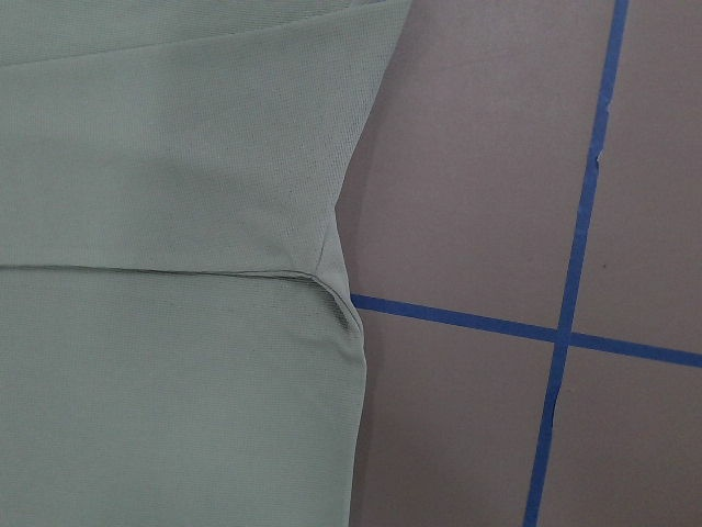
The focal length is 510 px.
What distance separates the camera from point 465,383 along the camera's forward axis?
37.3 centimetres

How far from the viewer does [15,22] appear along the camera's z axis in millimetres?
379

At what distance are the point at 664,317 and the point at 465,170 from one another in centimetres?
18.2

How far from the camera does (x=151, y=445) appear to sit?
0.370 metres

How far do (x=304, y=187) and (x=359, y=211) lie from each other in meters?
0.044

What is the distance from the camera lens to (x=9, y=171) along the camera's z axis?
0.375m

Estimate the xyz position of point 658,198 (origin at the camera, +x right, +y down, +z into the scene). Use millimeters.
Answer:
(226, -47, 374)

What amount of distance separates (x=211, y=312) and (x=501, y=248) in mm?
219

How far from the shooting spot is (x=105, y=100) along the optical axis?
0.376m

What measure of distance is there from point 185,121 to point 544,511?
390 mm

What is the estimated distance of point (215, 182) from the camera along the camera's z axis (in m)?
0.375

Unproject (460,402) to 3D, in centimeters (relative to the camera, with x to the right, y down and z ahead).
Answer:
(7.9, 10.3, 37.2)

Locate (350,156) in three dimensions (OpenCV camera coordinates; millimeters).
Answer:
(-1, -77, 371)

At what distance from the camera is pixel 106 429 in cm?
37.0

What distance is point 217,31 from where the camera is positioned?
37.9 centimetres

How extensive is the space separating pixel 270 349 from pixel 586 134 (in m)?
0.282

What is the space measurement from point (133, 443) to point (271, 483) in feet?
0.345

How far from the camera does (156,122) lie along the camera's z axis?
376 millimetres
